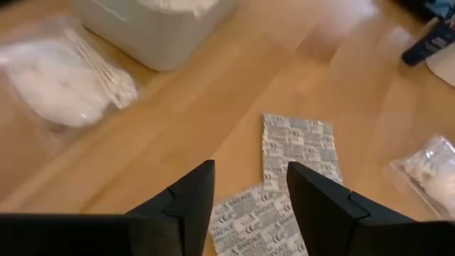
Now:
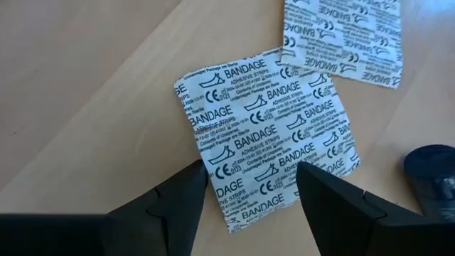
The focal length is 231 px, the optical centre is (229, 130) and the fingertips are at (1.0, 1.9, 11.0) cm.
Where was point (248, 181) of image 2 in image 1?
out of view
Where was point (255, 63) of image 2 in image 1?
[246, 195]
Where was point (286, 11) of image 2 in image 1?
[263, 160]
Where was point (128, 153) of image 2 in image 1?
out of view
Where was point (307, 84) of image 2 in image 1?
[279, 203]
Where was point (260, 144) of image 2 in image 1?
[253, 246]
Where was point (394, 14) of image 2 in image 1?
[331, 149]
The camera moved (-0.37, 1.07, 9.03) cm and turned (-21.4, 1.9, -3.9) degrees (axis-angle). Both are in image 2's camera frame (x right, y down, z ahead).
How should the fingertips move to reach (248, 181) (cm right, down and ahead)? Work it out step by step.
Match in image 1: out of view, so can't triangulate
Depth ≈ 10.6 cm
Right of the camera = (x - centre x) × depth / focal length = (248 - 229) × 10.6 / 231 = 0.9 cm
Down from the camera = (y - centre y) × depth / focal length = (181 - 130) × 10.6 / 231 = 2.3 cm
Offset = (right, down, depth) - fingertips = (0.9, 2.3, 10.6) - (1.0, 1.9, 11.0) = (-0.1, 0.4, -0.4) cm
Would the fingertips close on that exact spot? yes
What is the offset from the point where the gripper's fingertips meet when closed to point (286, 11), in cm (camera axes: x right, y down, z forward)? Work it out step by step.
Match in image 1: (263, 160)
Lens distortion: small
Corrected for the turn = (263, 160) rotated by (21.4, -1.9, 3.9) degrees = (257, 75)
Parallax in y = 75 - 11 = 64 px
Pixels from centre = 75 - 130 = -55 px
Depth = (focal length × move down - pixels from centre × move ahead) / parallax = (231 × 1.07 - (-55) × 9.03) / 64 = (247.17 - (-496.65)) / 64 = 743.82 / 64 = 11.6 cm
Right of the camera = (x - centre x) × depth / focal length = (286 - 229) × 11.6 / 231 = 2.9 cm
Down from the camera = (y - centre y) × depth / focal length = (11 - 130) × 11.6 / 231 = -6.0 cm
Offset = (right, down, depth) - fingertips = (2.9, -6.0, 11.6) - (1.0, 1.9, 11.0) = (1.9, -7.9, 0.6) cm
Would the fingertips close on that exact spot? no
